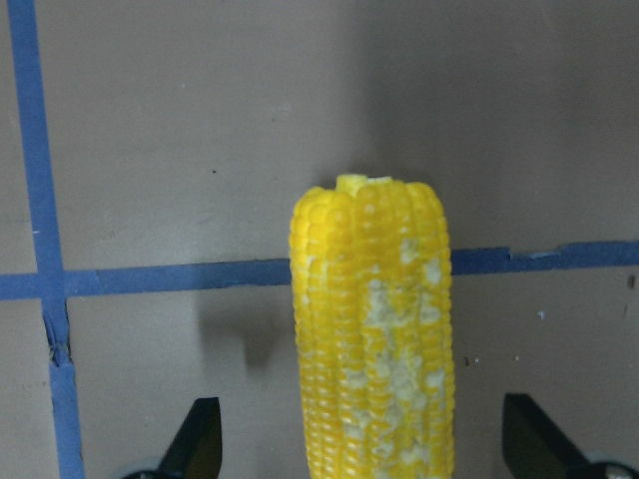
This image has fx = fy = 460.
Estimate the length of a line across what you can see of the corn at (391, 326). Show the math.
Physical size ≈ 4.8 cm
Edges: (296, 329), (449, 325)
Size in pixels = √((449 − 296)² + (329 − 325)²) = 153 px
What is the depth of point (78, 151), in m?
0.173
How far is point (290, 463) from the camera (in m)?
0.185
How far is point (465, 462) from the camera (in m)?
0.185
